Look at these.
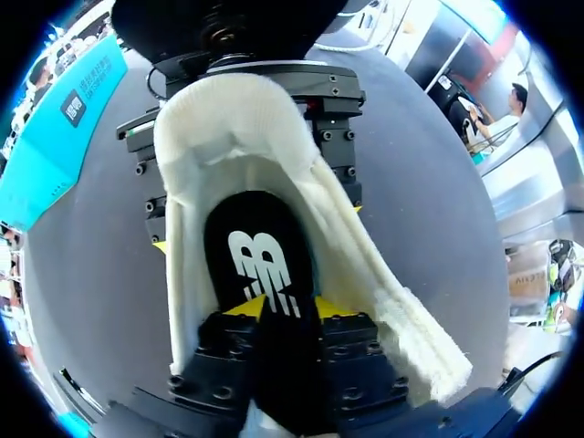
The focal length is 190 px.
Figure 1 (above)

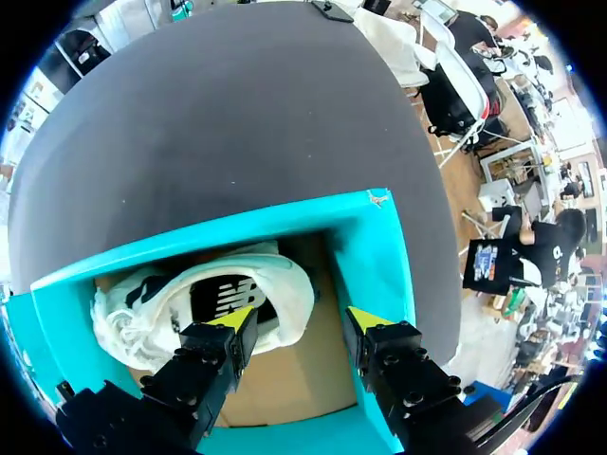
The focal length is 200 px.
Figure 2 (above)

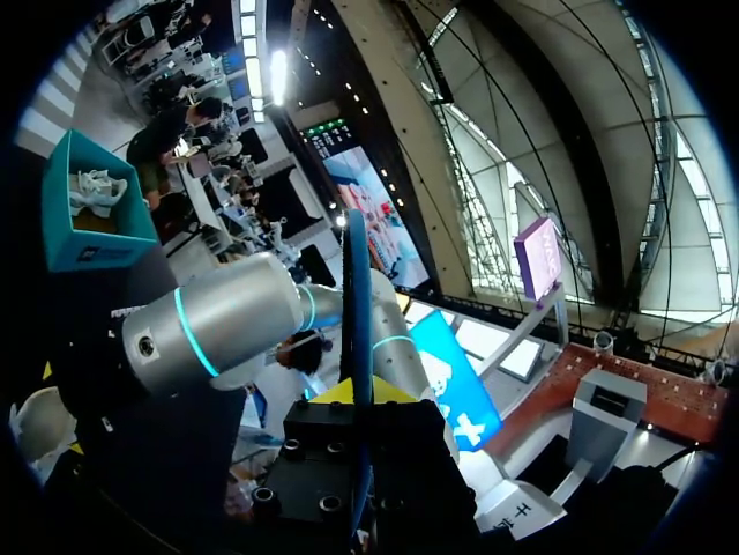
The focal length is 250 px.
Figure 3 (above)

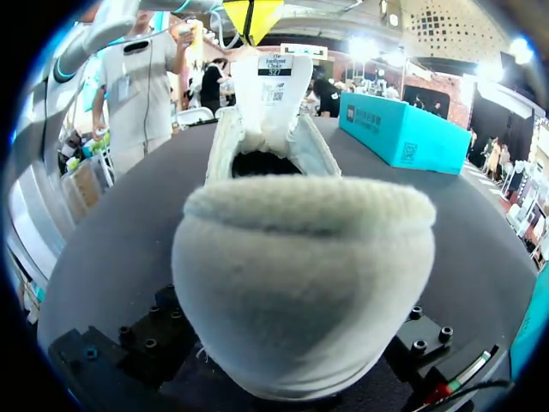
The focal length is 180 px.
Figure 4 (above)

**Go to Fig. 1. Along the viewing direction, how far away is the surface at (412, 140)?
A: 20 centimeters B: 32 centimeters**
A

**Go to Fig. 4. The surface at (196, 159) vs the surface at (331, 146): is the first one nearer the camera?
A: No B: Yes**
B

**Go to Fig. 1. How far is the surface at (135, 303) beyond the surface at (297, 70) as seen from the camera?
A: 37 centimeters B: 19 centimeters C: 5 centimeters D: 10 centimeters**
C

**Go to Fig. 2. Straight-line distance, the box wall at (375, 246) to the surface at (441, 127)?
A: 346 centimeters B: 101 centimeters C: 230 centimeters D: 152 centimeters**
B

